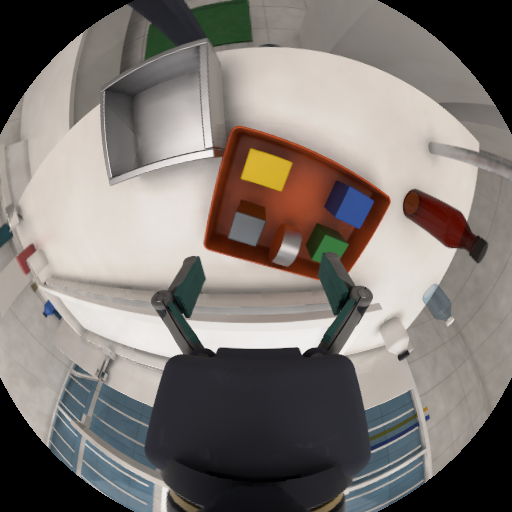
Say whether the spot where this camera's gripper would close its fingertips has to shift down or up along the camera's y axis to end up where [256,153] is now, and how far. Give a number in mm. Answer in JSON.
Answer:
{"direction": "up", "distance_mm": 119}

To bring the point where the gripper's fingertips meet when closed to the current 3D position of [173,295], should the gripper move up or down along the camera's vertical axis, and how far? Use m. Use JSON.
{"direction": "down", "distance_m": 0.018}

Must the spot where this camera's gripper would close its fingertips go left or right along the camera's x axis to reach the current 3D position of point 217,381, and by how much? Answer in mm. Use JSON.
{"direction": "left", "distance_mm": 16}

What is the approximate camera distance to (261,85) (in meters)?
0.141

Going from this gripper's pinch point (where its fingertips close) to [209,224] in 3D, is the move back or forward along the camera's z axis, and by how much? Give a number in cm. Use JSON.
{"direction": "forward", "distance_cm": 7.1}

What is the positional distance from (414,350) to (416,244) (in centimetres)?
129.3

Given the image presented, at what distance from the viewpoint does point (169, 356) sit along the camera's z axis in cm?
53.0

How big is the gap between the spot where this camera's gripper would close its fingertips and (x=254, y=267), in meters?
0.165

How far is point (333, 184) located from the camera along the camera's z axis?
0.212 metres

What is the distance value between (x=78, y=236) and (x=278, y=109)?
1.705ft

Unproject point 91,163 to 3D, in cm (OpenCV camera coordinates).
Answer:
(-31.3, -17.6, 18.0)

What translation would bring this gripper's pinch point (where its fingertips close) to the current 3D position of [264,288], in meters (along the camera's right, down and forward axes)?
(0.012, 0.055, 0.192)

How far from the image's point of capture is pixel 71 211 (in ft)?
0.752

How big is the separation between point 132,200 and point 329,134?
1.065 feet

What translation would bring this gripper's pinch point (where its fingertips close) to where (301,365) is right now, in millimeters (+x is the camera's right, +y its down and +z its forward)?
(11, 28, -90)

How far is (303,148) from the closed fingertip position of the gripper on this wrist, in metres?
0.130

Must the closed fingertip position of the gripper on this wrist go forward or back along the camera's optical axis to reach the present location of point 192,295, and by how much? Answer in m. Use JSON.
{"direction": "back", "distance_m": 0.022}

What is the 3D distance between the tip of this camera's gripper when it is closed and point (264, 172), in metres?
0.108

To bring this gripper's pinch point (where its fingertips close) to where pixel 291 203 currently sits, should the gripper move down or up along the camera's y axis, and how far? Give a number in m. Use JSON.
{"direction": "up", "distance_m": 0.083}

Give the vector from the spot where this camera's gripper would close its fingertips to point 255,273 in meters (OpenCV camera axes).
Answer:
(-0.005, 0.024, 0.172)
